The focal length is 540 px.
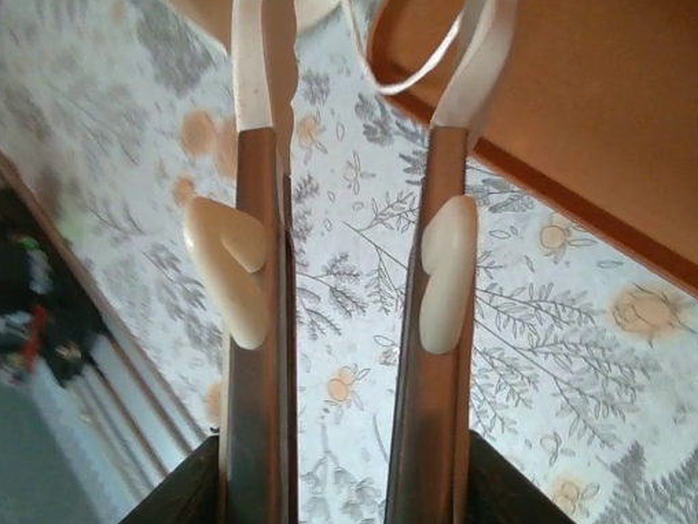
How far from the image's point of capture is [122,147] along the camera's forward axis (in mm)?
390

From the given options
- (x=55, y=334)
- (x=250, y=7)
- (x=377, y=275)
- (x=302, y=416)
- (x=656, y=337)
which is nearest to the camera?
(x=250, y=7)

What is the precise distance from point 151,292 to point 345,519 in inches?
7.86

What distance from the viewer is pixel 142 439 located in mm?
361

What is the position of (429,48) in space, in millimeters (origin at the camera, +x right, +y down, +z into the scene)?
(37, -99, 253)

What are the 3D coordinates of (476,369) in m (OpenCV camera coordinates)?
(0.056, 0.048, 0.239)

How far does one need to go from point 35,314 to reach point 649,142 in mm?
432

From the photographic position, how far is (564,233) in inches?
8.71

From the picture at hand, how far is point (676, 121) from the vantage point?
7.79 inches

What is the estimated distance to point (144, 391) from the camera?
14.26 inches

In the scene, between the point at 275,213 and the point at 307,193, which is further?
the point at 307,193

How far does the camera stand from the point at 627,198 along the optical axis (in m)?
0.206

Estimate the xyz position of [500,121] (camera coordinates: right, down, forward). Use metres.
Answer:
(0.065, -0.060, 0.234)

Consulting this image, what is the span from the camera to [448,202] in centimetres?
7.9

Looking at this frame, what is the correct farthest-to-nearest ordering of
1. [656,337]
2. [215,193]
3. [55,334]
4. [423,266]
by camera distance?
[55,334], [215,193], [656,337], [423,266]

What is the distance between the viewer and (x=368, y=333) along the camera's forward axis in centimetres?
26.9

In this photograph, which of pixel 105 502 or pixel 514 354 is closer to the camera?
pixel 514 354

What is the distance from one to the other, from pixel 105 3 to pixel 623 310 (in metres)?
0.417

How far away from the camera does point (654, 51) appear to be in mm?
203

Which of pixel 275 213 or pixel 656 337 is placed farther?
pixel 656 337

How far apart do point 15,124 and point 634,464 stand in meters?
0.543

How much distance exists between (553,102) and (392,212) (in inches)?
3.37

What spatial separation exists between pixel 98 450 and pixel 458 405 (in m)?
0.392
